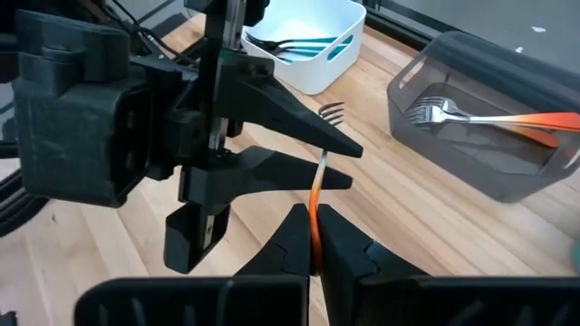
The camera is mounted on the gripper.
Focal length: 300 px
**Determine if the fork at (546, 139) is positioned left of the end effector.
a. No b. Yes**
a.

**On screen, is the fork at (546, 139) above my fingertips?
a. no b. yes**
b.

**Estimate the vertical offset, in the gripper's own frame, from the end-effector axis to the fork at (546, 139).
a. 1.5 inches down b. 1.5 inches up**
a.

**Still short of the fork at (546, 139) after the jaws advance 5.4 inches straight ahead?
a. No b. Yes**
b.

